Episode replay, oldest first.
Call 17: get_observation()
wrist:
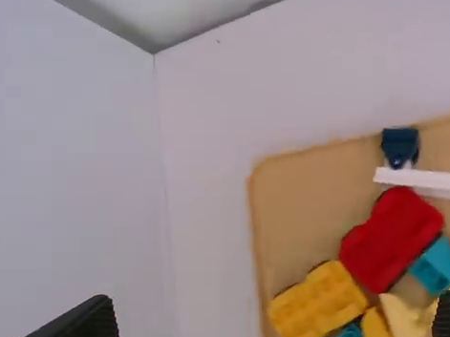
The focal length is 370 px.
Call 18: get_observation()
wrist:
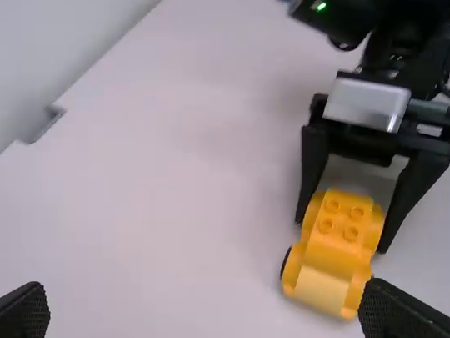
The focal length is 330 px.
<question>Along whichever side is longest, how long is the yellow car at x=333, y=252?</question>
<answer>8.8 centimetres.</answer>
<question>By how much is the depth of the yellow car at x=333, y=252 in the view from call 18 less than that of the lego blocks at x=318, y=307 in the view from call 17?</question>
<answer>14.0 centimetres.</answer>
